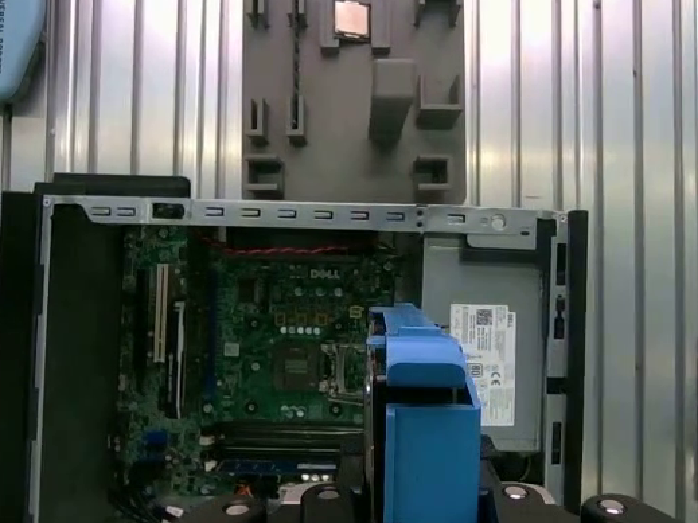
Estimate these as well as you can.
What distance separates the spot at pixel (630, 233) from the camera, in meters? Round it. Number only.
0.50
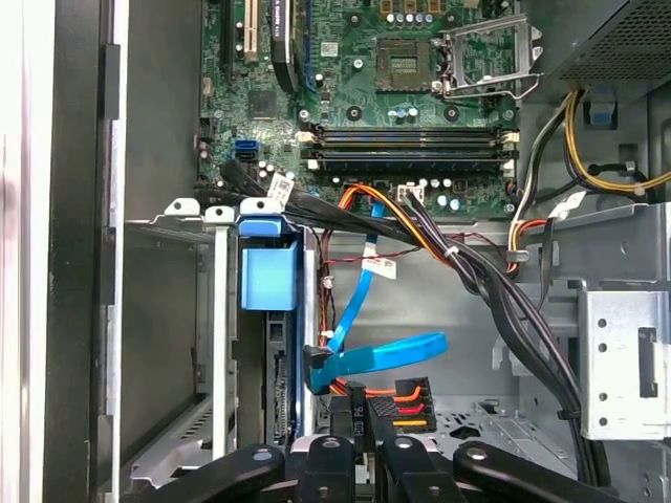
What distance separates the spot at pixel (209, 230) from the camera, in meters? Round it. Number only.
0.22
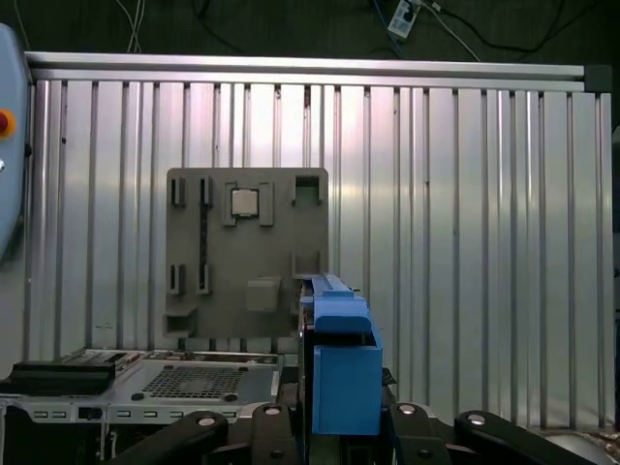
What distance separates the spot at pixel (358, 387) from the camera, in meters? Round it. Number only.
0.11
